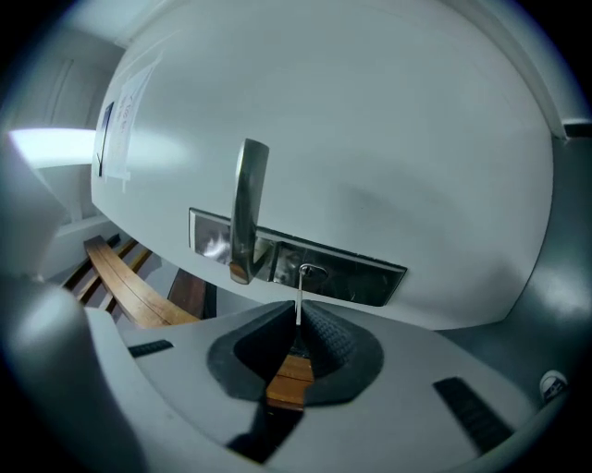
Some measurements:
the keyhole at (310, 271) observed depth (mm): 182
depth order the lever handle at (247, 208) vs the point at (297, 151) - farther: point at (297, 151)
distance from camera to the point at (181, 297) (mm): 595
the point at (374, 146) depth value (mm): 131
3D distance between the keyhole at (310, 271) and the lever handle at (247, 208) (mm): 117
